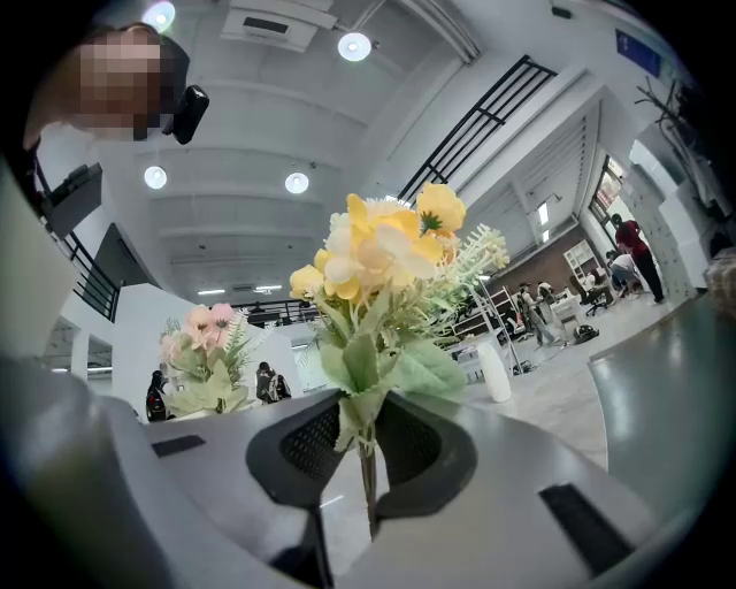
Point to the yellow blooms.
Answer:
(385, 259)

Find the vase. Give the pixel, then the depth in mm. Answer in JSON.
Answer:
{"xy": [495, 371], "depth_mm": 432}

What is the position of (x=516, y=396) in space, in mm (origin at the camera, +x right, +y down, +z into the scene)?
(441, 290, 377)

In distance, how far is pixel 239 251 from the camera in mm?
4876

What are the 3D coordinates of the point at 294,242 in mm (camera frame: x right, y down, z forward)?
(-2494, -1927, 5537)

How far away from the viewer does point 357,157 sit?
3636 mm

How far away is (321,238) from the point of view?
19.226 ft

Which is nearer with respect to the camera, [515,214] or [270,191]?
[515,214]

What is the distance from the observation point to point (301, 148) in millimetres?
3117

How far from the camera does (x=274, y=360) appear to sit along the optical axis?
2.822m

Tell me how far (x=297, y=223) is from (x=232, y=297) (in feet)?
14.017

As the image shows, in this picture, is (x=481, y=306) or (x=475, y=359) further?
(x=475, y=359)

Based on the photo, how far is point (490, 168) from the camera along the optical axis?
4.842 feet

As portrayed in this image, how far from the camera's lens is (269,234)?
192.13 inches

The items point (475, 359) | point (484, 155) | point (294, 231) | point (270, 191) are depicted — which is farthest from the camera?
point (294, 231)

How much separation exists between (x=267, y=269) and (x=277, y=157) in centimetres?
402.0

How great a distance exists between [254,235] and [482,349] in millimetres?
6095

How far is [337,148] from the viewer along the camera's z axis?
11.202ft

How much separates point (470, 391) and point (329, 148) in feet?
16.389
